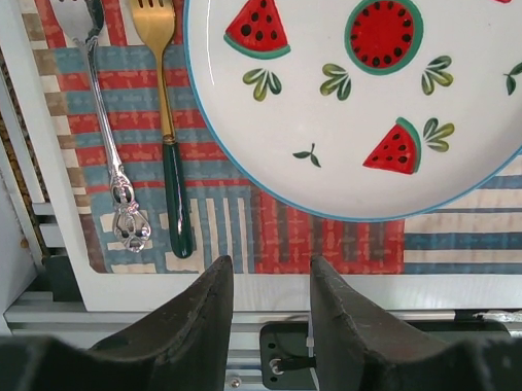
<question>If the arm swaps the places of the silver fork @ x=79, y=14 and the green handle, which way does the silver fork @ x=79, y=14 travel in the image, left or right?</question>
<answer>right</answer>
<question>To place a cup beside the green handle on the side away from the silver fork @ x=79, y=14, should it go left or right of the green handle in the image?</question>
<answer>right</answer>
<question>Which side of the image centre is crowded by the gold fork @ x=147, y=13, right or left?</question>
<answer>left</answer>
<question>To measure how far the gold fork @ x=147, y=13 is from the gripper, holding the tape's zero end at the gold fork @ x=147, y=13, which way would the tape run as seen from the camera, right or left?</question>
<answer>right</answer>
